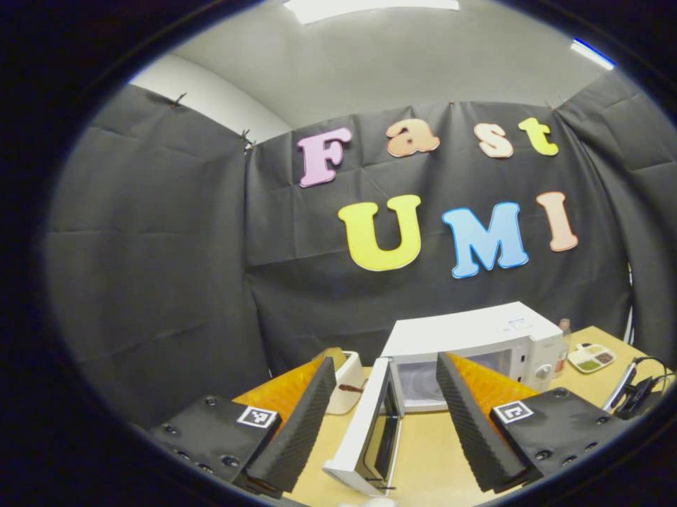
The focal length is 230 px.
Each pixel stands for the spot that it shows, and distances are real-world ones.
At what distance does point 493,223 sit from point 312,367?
0.942 m

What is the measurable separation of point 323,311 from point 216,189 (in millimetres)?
803

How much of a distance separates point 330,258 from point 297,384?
83.6 cm

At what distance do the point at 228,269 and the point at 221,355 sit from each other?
16.60 inches

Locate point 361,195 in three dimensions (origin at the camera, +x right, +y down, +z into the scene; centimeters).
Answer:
(9.4, -29.0, 95.4)

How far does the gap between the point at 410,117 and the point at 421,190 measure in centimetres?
49.2

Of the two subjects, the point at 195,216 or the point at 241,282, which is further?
the point at 241,282

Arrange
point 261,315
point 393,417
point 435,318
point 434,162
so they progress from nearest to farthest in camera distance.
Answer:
1. point 393,417
2. point 435,318
3. point 434,162
4. point 261,315

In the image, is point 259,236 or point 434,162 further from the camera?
point 259,236

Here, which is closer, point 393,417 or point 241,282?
point 393,417

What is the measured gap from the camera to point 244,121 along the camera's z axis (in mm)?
1710

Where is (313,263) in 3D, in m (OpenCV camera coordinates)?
(-0.108, 0.049, 0.953)

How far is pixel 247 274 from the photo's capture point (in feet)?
3.320

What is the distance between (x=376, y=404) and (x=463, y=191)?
92.3 cm

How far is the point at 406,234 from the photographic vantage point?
0.870 m

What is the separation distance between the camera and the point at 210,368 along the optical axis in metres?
0.697

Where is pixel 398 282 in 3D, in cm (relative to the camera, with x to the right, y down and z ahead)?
(23.6, 12.9, 85.8)

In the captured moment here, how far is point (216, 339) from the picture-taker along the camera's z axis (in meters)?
0.773

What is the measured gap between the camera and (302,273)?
0.959 m

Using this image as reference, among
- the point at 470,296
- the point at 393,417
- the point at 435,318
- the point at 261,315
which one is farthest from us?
the point at 261,315

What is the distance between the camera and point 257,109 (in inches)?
73.76

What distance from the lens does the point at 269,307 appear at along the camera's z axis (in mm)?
985

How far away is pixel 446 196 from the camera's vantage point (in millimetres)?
840
